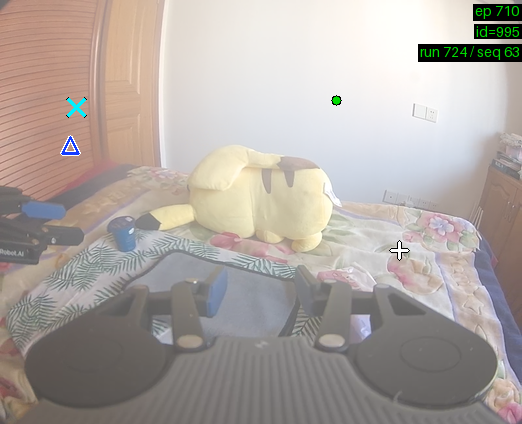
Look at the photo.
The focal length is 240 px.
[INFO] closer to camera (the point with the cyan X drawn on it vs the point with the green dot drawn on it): point with the cyan X drawn on it
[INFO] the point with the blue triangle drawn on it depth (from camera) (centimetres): 67
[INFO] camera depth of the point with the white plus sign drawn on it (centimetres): 59
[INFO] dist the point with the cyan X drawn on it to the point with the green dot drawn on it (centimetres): 137
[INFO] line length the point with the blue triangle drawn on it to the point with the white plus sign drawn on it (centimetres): 116
